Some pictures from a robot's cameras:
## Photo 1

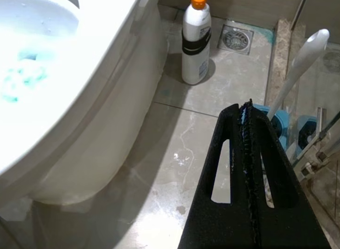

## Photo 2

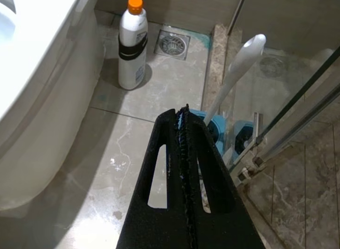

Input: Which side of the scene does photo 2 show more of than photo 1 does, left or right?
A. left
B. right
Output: B. right
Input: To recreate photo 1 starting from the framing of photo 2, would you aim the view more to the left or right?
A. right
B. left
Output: B. left
